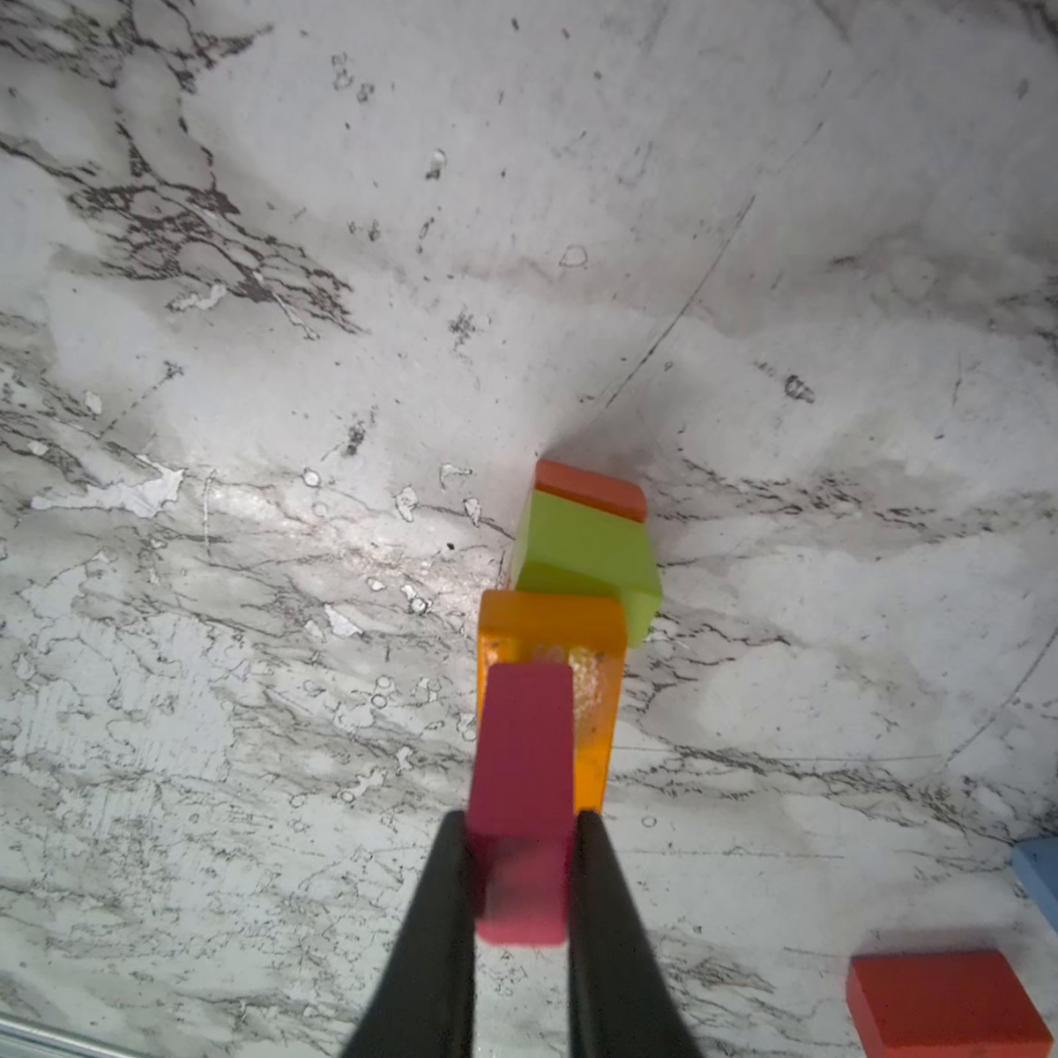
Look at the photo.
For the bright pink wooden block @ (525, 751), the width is 0.015 meters.
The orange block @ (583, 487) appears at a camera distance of 0.152 meters.
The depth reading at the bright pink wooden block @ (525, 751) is 0.090 meters.
